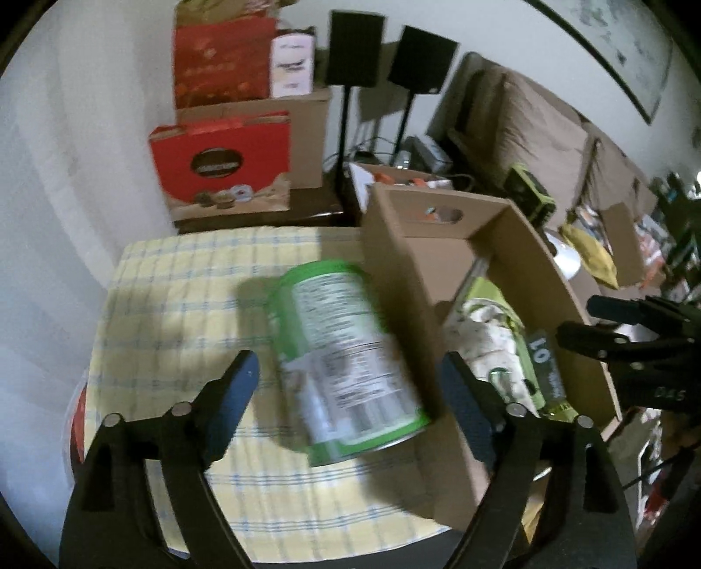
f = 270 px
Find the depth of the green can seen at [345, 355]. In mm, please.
173
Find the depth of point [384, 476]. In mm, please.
203
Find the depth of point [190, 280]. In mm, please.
297
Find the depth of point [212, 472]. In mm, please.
180
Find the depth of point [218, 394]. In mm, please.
77
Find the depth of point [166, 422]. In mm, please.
60
